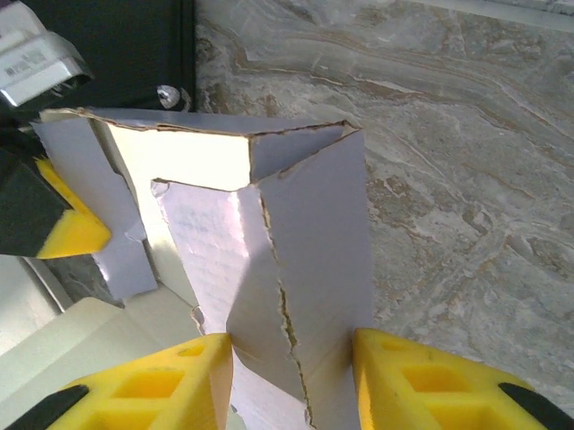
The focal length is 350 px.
Q: What's the distance to the spot at (111,342) from the camera position, in centimeters? Round it.
A: 23
Q: Am I right that the spot at (447,378) is closer to the camera than the spot at (143,244), or not? (Y/N)
A: Y.
Q: Tell me if the spot at (280,350) is nearer to the camera than 11 centimetres. (Y/N)
A: Y.
Q: How far off is the spot at (142,341) from whoever took this picture, in centimeters? Round it.
A: 23
Q: In terms of depth, which comes first from the camera: the spot at (131,90) or the spot at (204,206)?
A: spot at (204,206)
Q: Kindly provide the distance between the spot at (280,350) and the spot at (204,206). Measure in centimeters. Round it.
A: 4
